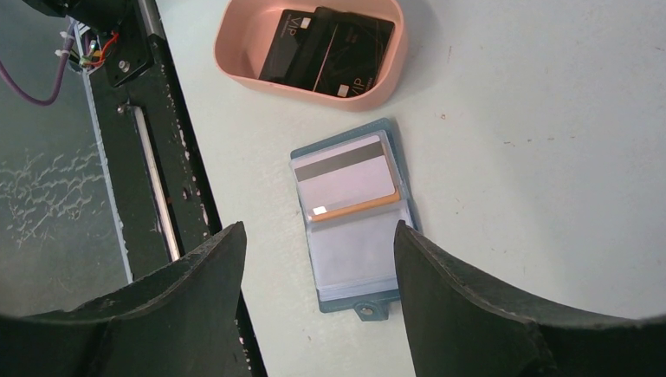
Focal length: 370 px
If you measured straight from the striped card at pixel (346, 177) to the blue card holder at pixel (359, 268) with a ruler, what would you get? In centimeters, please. 8.2
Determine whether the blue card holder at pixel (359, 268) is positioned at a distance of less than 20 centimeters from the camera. no
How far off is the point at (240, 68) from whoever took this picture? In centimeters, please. 40.0
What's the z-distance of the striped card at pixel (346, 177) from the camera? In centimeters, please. 34.2
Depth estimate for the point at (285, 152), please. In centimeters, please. 38.2
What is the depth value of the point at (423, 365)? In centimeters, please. 10.7
